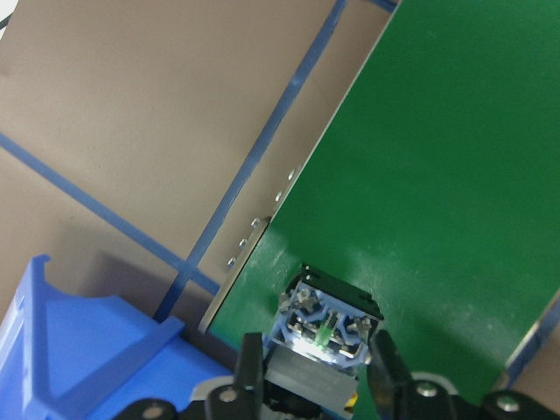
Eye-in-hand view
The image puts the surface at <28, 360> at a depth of twenty-one centimetres.
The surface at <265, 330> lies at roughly twenty-four centimetres from the camera.
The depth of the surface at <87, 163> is thirty-three centimetres.
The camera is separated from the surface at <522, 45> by twenty centimetres.
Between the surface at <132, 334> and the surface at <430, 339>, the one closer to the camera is the surface at <430, 339>.
